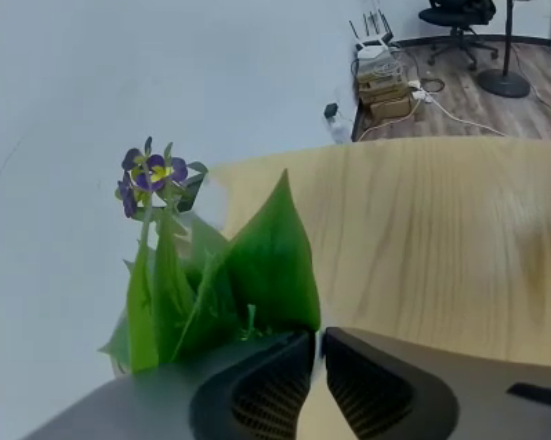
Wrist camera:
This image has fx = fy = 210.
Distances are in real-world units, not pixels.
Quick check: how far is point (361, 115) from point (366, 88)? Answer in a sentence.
That's roughly 20.7 cm.
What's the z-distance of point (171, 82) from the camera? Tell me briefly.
About 38.2 cm from the camera.
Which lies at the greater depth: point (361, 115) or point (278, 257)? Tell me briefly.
Looks like point (361, 115).
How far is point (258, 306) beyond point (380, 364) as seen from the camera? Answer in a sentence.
The gap is 4.6 cm.
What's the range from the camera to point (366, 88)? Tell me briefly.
119.7 cm or so.
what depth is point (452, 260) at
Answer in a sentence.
Point (452, 260) sits about 14.3 cm away.
